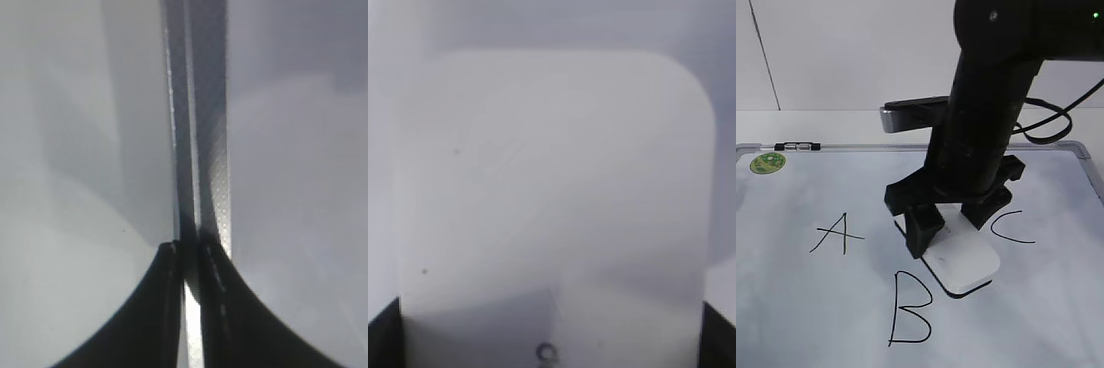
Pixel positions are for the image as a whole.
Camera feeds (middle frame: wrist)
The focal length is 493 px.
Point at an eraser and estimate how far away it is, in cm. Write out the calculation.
Position in the image: (550, 272)
Edge pixels: (404, 266), (704, 269)
Apparent span = √((704 − 404)² + (269 − 266)²) = 300 px
True span ≈ 5.9 cm
Depth = focal length × true span / apparent span = 493 × 5.9 / 300 = 9.7 cm
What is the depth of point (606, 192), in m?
0.09
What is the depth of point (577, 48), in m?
0.18
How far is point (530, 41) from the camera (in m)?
0.18
